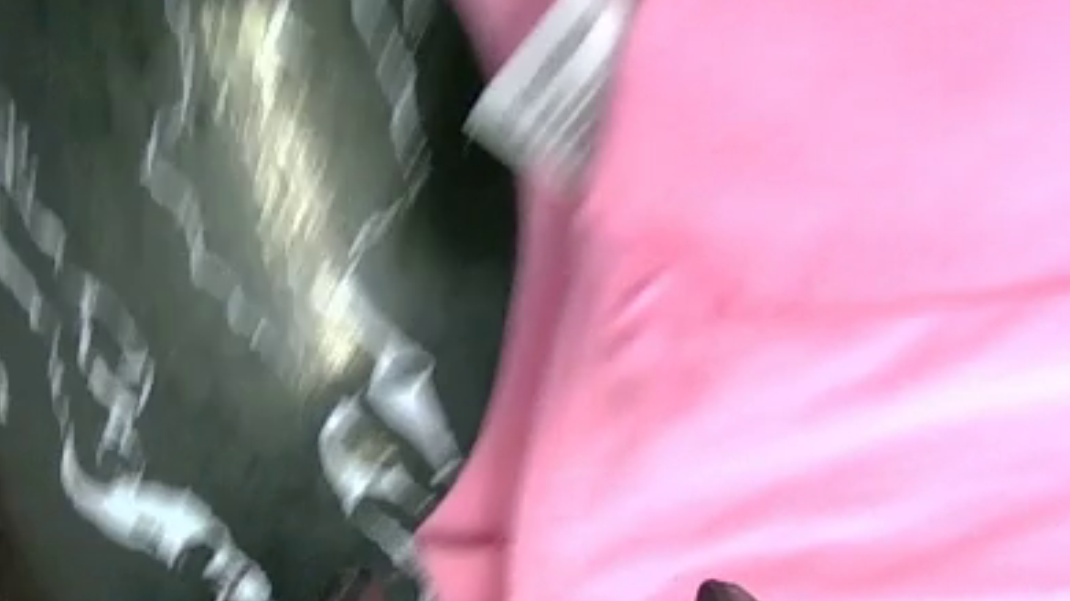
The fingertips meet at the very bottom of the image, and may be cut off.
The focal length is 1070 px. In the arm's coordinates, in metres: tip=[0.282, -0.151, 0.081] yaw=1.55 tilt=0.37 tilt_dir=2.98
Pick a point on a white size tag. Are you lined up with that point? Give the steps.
White size tag: pixel (536, 113)
Where the gripper would land: (523, 403)
Offset right in the picture ≈ 0.002 m
Offset up in the picture ≈ 0.053 m
Picture right, in the arm's axes = (cos(yaw), sin(yaw)) = (cos(1.55), sin(1.55)) = (0.021, 1.000)
Picture up, in the arm's axes = (-sin(yaw), cos(yaw)) = (-1.000, 0.021)
Move = offset right · picture right + offset up · picture up = 0.002 · (0.021, 1.000) + 0.053 · (-1.000, 0.021) = (-0.053, 0.003) m
Target = tip + move = (0.282, -0.151) + (-0.053, 0.003) = (0.229, -0.148) m
Length of the move = √((-0.053)² + 0.003²) = 0.053 m
Lined up (within 0.02 m)? 0.053 ≥ 0.02, so no
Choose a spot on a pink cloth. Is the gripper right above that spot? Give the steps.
Pink cloth: pixel (1000, 264)
Where the gripper would land: (523, 403)
Offset right in the picture ≈ 0.088 m
Offset up in the picture ≈ 0.026 m
Picture right, in the arm's axes = (cos(yaw), sin(yaw)) = (cos(1.55), sin(1.55)) = (0.021, 1.000)
Picture up, in the arm's axes = (-sin(yaw), cos(yaw)) = (-1.000, 0.021)
Move = offset right · picture right + offset up · picture up = 0.088 · (0.021, 1.000) + 0.026 · (-1.000, 0.021) = (-0.024, 0.089) m
Target = tip + move = (0.282, -0.151) + (-0.024, 0.089) = (0.258, -0.062) m
Length of the move = √((-0.024)² + 0.089²) = 0.092 m
Lined up (within 0.02 m)? 0.092 ≥ 0.02, so no
